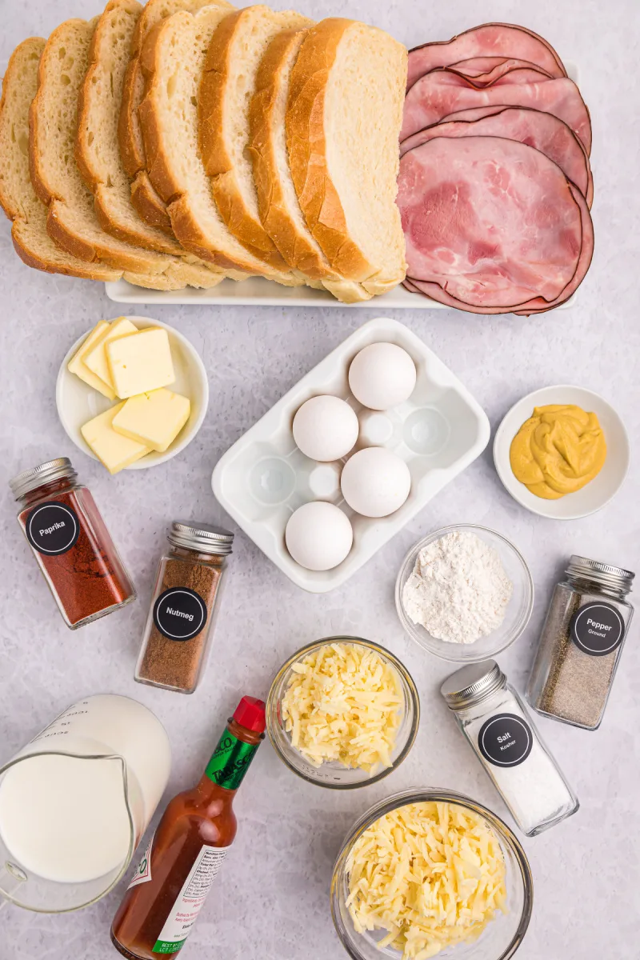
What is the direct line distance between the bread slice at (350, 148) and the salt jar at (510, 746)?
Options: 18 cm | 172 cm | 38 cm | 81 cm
38 cm
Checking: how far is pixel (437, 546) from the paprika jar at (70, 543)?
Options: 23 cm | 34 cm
23 cm
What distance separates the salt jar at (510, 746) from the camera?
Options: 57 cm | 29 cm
57 cm
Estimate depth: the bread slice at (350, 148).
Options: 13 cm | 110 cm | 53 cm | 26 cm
53 cm
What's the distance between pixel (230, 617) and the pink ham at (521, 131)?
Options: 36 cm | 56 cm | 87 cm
36 cm
